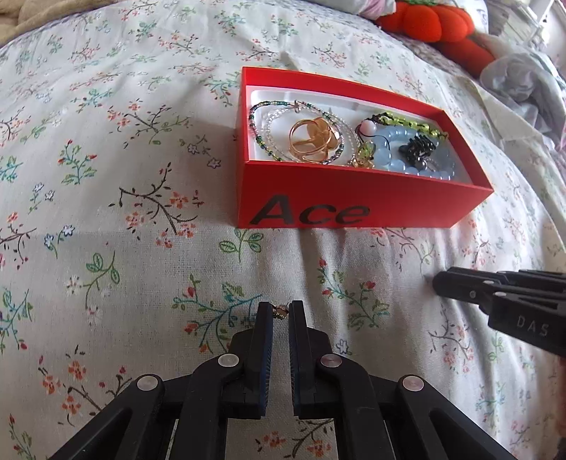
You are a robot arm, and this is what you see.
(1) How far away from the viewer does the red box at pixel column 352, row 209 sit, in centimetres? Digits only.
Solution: 15.1
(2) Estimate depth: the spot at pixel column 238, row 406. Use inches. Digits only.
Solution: 2.5
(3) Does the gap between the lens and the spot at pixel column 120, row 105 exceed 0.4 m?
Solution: No.
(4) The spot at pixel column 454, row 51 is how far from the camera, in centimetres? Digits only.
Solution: 51.9
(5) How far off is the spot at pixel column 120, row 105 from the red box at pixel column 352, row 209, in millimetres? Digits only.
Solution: 213
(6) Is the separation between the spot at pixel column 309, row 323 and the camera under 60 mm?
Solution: No.
